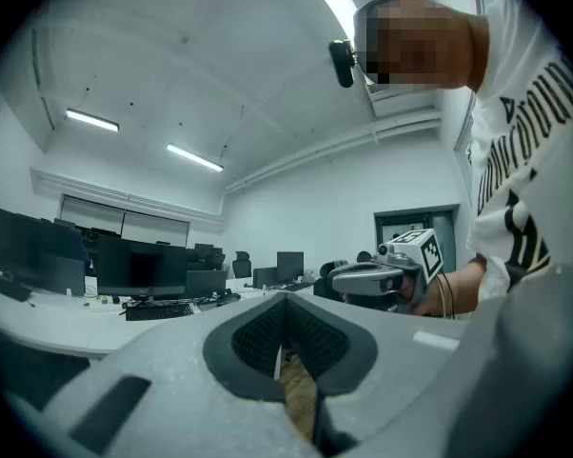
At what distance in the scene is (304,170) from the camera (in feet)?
9.35

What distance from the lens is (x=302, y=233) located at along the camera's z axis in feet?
8.60

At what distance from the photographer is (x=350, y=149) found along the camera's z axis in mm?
2245

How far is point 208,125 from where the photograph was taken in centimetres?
220.9

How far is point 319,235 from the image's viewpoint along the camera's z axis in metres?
2.39

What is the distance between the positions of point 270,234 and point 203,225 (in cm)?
239.8

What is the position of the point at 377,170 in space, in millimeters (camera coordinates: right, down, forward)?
(1409, -891, 1916)

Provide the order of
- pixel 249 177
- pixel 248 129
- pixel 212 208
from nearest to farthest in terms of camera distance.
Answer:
pixel 248 129 < pixel 249 177 < pixel 212 208

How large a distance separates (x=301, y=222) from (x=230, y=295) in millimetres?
1795

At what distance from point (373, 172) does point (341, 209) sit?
0.78m

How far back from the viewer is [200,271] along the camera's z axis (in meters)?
1.14

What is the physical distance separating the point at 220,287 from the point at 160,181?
12.015ft

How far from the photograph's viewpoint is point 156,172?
2828 mm

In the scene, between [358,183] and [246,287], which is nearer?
[246,287]

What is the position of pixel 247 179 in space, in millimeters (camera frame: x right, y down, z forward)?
(-958, -1232, 3381)

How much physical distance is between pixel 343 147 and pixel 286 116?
43.94 inches

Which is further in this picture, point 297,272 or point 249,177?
point 249,177

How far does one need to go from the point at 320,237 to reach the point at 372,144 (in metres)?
1.84

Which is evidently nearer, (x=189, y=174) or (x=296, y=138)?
(x=296, y=138)

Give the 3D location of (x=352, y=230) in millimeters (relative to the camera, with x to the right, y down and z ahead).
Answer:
(992, 32, 2048)

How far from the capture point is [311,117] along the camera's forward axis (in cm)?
206.8

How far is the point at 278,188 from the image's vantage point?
324.0 centimetres

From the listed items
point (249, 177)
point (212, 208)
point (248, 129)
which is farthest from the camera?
point (212, 208)
